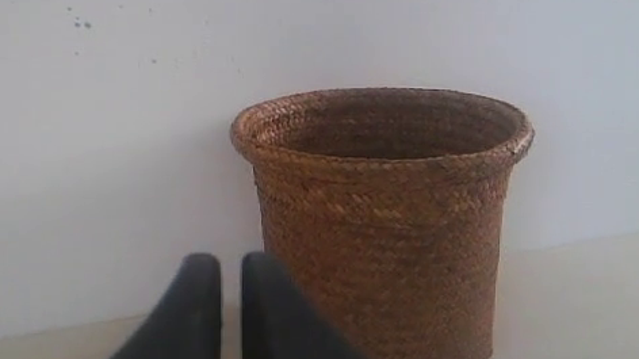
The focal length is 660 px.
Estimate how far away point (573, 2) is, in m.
0.740
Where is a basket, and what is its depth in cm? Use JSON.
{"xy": [381, 182], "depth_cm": 48.5}
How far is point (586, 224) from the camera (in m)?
0.843
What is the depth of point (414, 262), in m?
0.520
